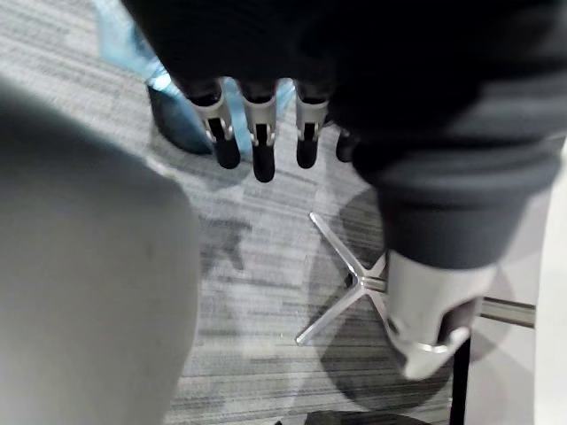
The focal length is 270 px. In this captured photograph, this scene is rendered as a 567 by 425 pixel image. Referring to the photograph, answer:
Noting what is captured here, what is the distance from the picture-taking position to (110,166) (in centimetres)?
12.4

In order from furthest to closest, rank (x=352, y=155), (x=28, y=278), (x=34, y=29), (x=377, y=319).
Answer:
(x=377, y=319) > (x=34, y=29) > (x=28, y=278) > (x=352, y=155)

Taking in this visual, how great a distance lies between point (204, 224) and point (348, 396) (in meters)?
0.59

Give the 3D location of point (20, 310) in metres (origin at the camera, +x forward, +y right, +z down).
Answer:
(0.079, -0.081, 0.027)

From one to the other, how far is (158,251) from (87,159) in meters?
0.05

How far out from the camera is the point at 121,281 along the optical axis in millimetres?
114

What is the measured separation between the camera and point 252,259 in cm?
62.6

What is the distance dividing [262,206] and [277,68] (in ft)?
1.92

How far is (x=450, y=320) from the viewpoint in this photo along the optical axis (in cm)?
6.1

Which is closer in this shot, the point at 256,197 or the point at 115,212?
the point at 115,212

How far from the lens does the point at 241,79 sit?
0.241 ft

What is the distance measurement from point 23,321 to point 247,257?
0.55 meters

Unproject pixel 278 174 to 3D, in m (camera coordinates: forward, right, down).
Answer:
(0.671, -0.034, -0.113)

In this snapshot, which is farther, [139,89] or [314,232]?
[314,232]

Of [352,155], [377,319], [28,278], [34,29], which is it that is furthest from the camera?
[377,319]

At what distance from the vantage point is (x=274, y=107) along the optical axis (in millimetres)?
133

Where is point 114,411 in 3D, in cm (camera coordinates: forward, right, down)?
(10.7, -7.2, 7.7)

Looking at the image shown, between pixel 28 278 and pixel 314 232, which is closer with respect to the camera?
pixel 28 278

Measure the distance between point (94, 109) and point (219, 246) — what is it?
1.143 ft

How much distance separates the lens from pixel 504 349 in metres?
0.77

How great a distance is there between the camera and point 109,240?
0.365 ft

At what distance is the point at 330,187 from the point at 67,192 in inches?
26.36

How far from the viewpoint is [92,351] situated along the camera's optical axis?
9.8cm
